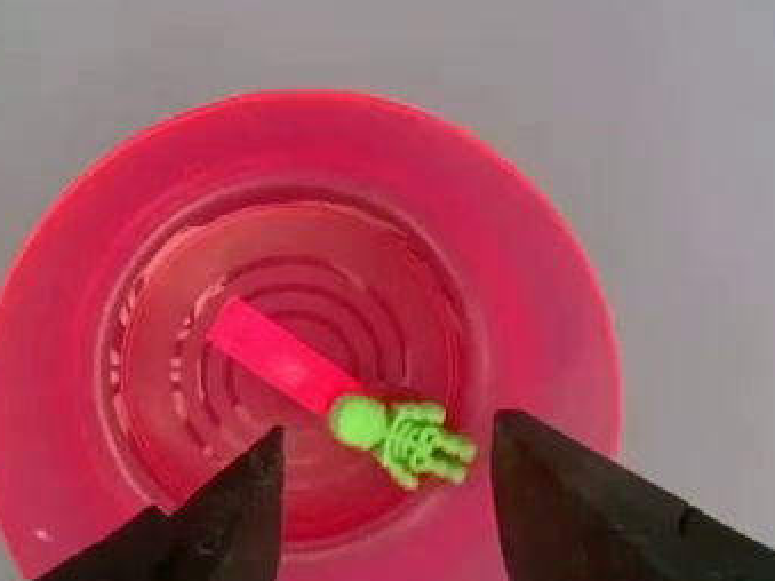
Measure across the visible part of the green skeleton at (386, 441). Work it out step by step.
True span ≈ 3.4 cm
Edge pixels: (334, 436), (475, 451)
Span in pixels = √((475 - 334)² + (451 - 436)²) = 142 px
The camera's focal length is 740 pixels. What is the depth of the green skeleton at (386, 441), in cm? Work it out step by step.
Distance = focal length × true span / span in pixels = 740 × 3.4 / 142 = 17.7 cm
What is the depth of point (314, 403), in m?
0.175
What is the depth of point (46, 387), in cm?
15.1
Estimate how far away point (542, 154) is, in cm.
17.8
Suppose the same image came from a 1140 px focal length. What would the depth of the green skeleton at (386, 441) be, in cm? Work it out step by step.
Distance = focal length × true span / span in pixels = 1140 × 3.4 / 142 = 27.3 cm
